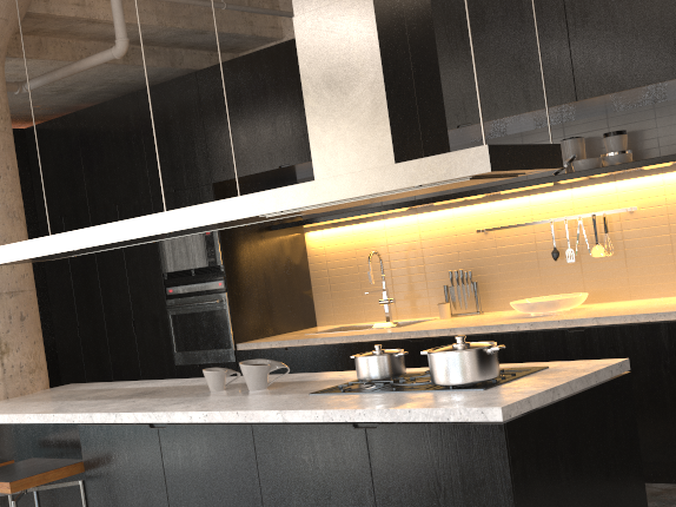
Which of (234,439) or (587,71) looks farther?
(587,71)

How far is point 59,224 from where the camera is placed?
898 cm

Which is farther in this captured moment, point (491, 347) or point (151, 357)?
point (151, 357)

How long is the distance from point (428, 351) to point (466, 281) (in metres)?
3.71

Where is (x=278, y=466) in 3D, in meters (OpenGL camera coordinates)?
(-0.23, -0.81, -3.93)

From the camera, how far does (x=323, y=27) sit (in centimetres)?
400

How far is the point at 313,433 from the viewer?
3.81m

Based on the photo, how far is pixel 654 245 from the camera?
22.6ft

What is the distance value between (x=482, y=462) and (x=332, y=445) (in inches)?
23.9

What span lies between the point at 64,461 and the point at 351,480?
1.81 metres

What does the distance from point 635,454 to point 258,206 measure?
1.74 metres

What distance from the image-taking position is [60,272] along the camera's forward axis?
9027 millimetres

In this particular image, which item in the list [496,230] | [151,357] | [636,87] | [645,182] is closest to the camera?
[636,87]

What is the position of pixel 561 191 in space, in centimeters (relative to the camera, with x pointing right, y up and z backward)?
(150, 41, -725)

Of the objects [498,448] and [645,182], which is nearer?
[498,448]

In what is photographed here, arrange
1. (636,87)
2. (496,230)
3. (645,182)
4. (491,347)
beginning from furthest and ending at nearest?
(496,230)
(645,182)
(636,87)
(491,347)

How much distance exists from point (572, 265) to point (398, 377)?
321 centimetres

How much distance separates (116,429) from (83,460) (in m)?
0.49

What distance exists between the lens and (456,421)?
344 cm

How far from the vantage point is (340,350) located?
7.20m

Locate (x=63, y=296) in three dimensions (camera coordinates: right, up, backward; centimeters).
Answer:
(-242, -38, -903)

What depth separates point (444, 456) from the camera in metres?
3.48

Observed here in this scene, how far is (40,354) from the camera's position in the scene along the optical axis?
6.13 metres
